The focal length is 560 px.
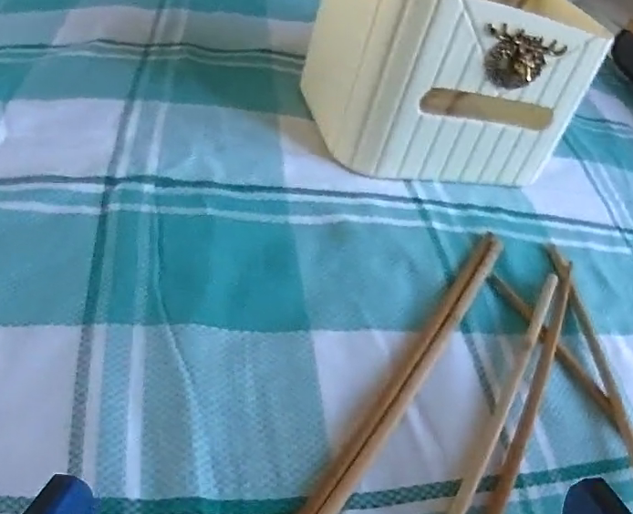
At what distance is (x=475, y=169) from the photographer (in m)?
0.35

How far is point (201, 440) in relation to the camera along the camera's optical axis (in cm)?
19.4

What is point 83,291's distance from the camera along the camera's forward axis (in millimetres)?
230

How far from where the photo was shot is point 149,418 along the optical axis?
0.643ft

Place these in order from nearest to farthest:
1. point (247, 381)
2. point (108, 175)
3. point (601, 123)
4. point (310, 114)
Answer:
1. point (247, 381)
2. point (108, 175)
3. point (310, 114)
4. point (601, 123)

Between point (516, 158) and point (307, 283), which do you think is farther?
point (516, 158)

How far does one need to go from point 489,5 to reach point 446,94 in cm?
6.0

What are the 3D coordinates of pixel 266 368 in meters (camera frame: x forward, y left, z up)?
(0.225, 0.020, -0.045)

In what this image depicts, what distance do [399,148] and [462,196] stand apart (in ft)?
0.18

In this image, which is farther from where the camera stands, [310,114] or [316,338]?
[310,114]

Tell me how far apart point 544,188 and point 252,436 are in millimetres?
287

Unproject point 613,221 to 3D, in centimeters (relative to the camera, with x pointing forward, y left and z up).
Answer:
(38.0, -22.1, 3.2)

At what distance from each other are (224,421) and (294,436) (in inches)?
1.06

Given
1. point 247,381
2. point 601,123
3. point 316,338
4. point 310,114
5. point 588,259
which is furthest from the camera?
point 601,123

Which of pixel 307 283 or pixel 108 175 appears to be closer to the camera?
pixel 307 283

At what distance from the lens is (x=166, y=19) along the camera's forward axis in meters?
0.44

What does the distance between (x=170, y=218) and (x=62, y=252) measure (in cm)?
5.7

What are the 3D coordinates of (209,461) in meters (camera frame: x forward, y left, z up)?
(0.190, 0.039, -0.073)

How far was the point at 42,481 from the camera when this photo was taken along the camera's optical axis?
0.551 feet

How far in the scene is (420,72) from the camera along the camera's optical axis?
28.8cm

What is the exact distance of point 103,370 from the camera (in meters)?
0.21

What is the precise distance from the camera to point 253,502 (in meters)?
0.18

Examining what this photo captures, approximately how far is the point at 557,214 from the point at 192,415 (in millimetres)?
280
